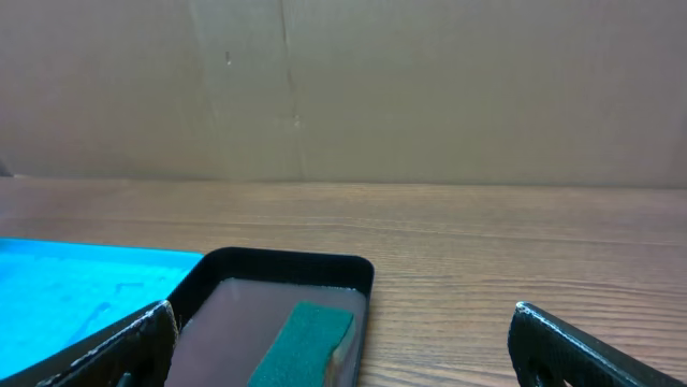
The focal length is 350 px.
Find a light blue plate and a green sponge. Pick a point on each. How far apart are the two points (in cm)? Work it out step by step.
Light blue plate: pixel (75, 285), depth ≈ 40.6 cm
Green sponge: pixel (306, 354), depth ≈ 27.0 cm
Offset across the image ≈ 28.6 cm
Depth offset = 40.6 - 27.0 = 13.6 cm
Straight-line distance = sqrt(offset across the image^2 + depth offset^2) = sqrt(28.6^2 + 13.6^2) = 31.7 cm
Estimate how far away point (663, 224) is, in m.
0.465
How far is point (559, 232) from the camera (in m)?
0.460
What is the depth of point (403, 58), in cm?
53.5
